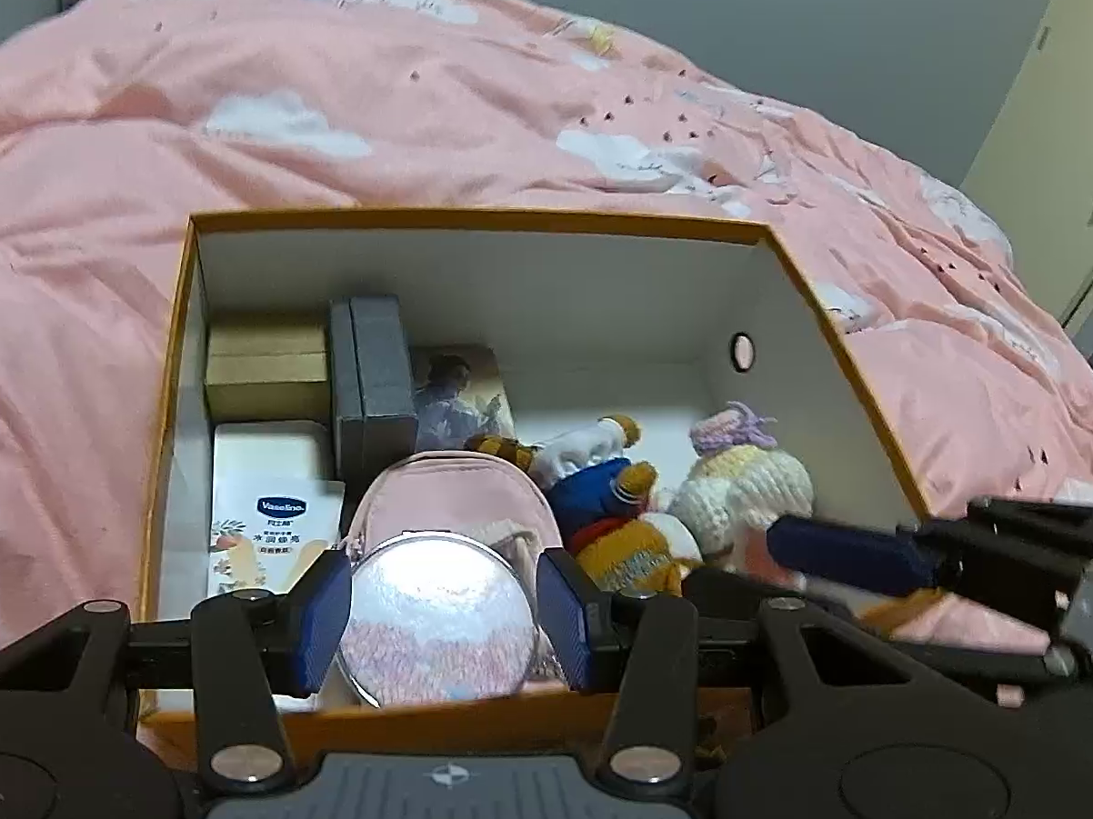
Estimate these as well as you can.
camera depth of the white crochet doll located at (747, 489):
27.0 centimetres.
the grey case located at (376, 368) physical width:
3.5 centimetres.
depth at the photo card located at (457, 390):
35.2 centimetres.
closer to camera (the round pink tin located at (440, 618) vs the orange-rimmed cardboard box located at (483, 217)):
The round pink tin.
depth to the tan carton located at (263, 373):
30.2 centimetres.
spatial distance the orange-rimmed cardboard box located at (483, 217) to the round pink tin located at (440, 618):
17.8 centimetres.
